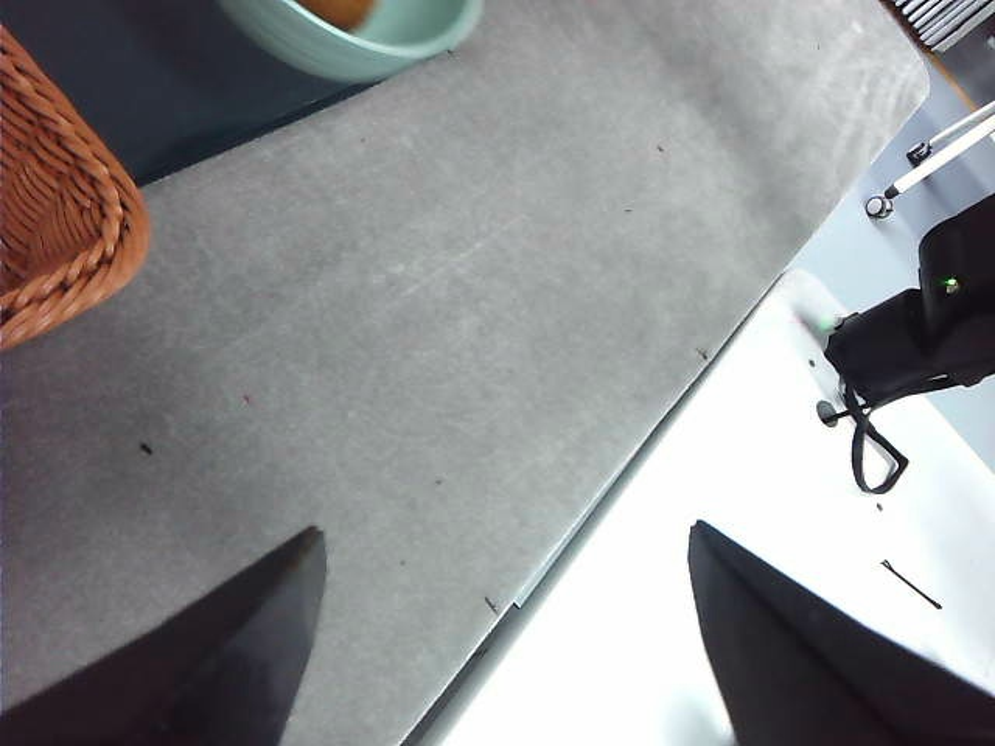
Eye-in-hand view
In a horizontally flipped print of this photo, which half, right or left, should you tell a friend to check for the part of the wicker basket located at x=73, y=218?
Right.

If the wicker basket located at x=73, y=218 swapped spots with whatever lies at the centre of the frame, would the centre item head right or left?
Left.

